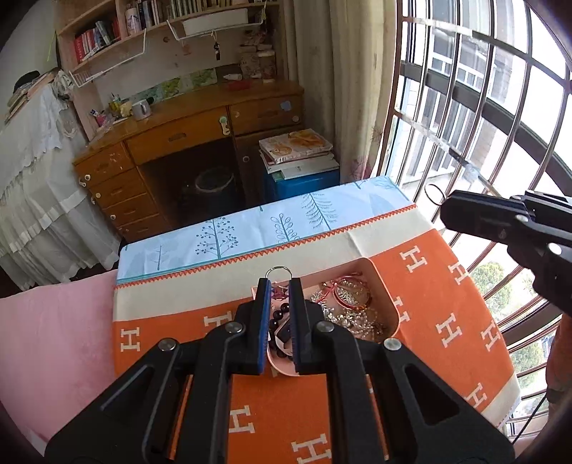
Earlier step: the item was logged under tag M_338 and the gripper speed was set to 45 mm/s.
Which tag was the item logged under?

The item was logged under tag M_338.

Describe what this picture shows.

A black robotic gripper is over a pink tray of jewelry on an orange, cream and blue cloth, in a room with a wooden desk and a barred window.

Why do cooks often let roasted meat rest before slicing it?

Resting helps the meat keep more of its juices when it is cut.

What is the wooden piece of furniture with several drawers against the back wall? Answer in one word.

Desk

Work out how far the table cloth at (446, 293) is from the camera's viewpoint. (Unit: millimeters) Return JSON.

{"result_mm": 288}

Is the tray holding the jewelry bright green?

No, it's pale pink.

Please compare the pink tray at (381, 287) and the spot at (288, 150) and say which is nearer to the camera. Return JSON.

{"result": "pink tray at (381, 287)"}

